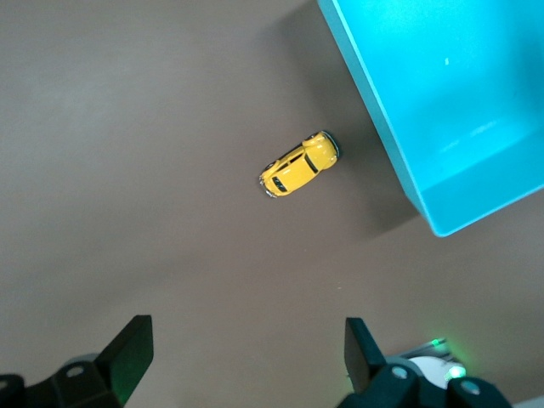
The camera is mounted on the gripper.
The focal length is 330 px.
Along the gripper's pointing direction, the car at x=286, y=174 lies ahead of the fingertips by 28 centimetres.
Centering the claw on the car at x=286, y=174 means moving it 3 centimetres to the right and 7 centimetres up.
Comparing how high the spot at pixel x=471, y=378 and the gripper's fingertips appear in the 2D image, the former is lower.
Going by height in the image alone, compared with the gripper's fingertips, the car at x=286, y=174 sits higher.
